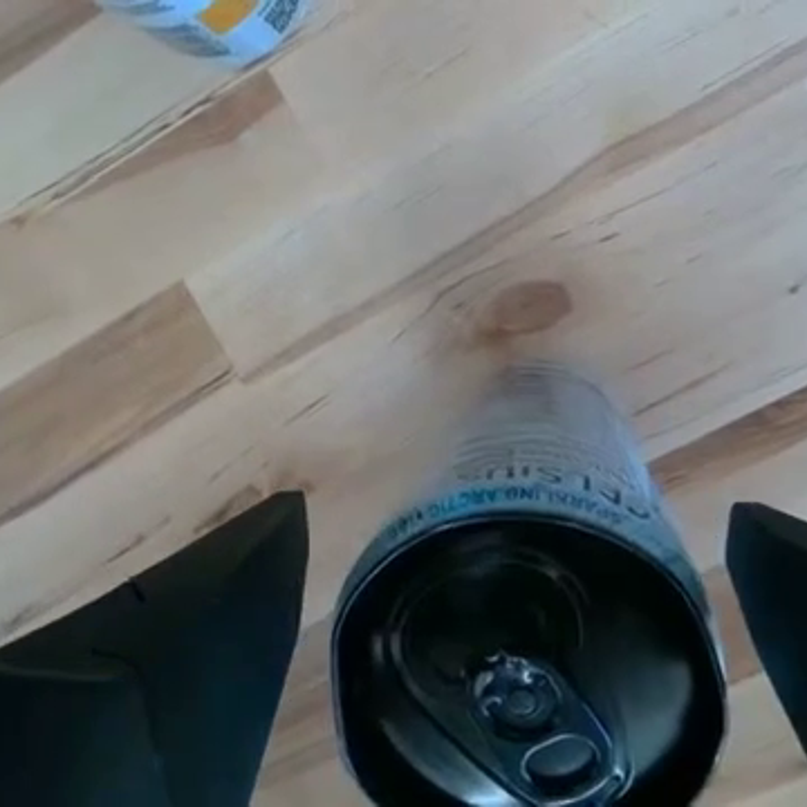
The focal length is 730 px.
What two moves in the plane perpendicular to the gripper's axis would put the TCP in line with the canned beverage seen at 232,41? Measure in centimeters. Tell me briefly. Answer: It's 8.0 centimeters left and 8.1 centimeters up.
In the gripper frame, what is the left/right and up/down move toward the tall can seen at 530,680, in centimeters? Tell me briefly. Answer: Approximately 0.2 centimeters left and 1.4 centimeters down.
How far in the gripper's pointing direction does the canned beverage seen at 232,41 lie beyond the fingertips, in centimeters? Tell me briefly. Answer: 14.1 centimeters along the approach axis.
